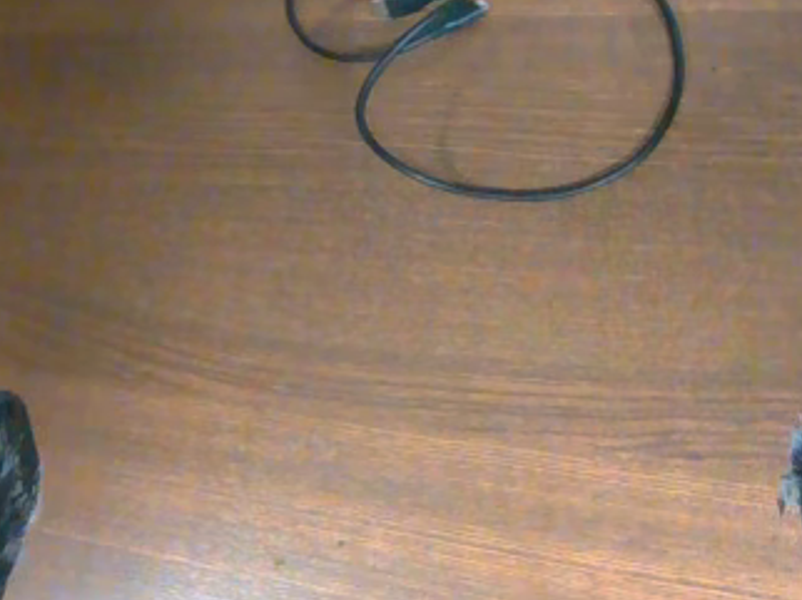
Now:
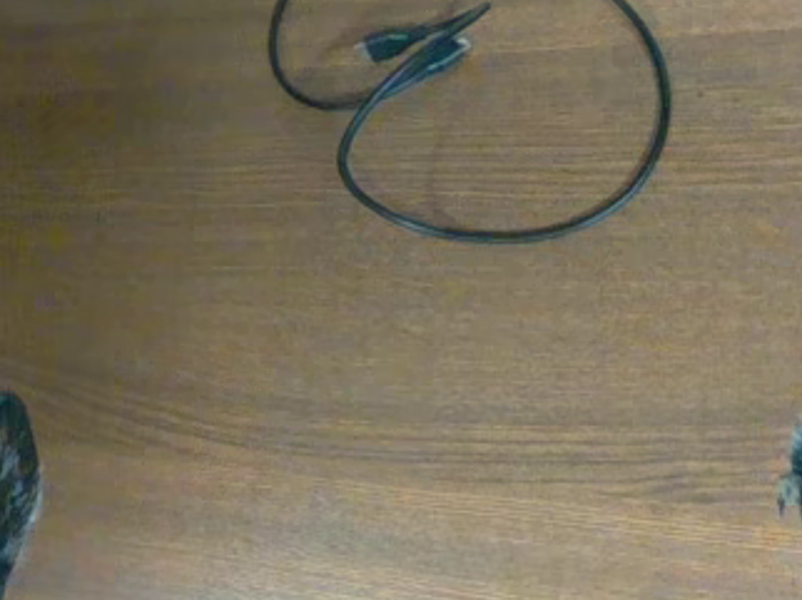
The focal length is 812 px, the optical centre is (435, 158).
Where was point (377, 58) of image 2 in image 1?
[394, 14]
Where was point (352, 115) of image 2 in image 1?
[369, 69]
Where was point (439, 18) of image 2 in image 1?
out of view
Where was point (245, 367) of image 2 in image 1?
[246, 309]
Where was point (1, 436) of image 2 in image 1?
on the gripper
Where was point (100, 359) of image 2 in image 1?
[100, 295]
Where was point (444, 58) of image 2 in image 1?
[461, 18]
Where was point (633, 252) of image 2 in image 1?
[639, 217]
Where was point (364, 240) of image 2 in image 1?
[372, 191]
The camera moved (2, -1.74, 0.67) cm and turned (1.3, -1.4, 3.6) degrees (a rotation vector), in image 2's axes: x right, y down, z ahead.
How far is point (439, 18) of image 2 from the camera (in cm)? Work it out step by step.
Match in image 1: out of view, so can't triangulate
Depth ≈ 58.1 cm
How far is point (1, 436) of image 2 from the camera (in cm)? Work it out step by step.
Match in image 1: it moves with the camera, so can't triangulate
Depth ≈ 8.7 cm
